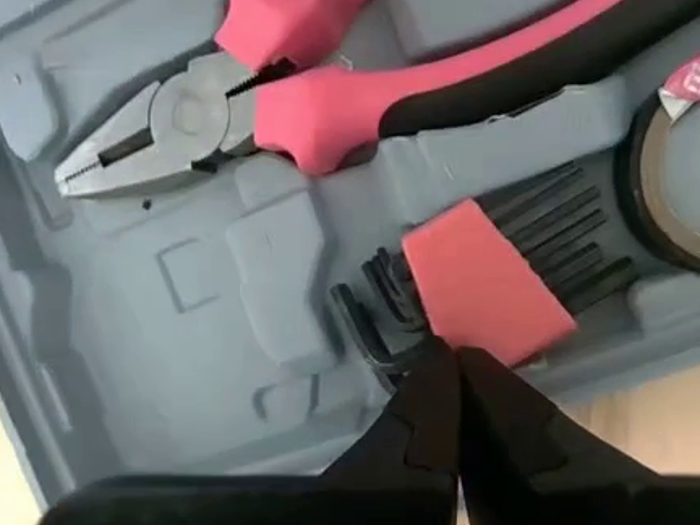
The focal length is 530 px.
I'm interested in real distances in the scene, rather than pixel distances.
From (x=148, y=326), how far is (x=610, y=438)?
4.50 inches

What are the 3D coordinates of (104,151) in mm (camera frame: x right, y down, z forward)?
(-54, -24, 122)

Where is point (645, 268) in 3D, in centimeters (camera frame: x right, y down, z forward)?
(6.2, 0.1, 10.4)

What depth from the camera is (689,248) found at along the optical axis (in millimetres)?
94

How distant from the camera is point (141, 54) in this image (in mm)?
120

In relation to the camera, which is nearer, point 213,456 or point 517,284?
point 517,284

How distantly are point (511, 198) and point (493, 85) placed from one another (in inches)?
0.89

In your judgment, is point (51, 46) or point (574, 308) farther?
point (51, 46)

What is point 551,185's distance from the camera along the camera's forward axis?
104mm

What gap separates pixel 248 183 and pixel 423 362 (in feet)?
0.190

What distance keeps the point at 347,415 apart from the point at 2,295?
0.086 meters

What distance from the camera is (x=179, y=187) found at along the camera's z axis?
0.414ft

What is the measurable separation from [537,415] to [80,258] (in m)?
0.118

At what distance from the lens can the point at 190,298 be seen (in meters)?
0.132

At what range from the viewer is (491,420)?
0.231ft

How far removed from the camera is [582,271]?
10.5 cm

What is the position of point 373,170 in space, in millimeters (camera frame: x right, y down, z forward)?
(5, -19, 112)

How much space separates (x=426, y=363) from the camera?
8.7 centimetres

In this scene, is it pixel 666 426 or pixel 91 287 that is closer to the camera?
pixel 666 426

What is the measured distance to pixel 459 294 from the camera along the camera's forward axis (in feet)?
0.329
